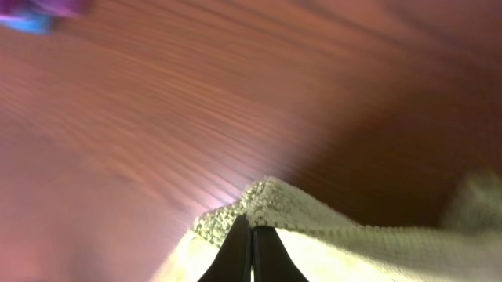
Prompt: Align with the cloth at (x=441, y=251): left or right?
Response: right

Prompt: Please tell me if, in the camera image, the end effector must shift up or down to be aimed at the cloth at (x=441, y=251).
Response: down

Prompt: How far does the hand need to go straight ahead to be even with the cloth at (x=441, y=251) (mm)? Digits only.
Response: 58

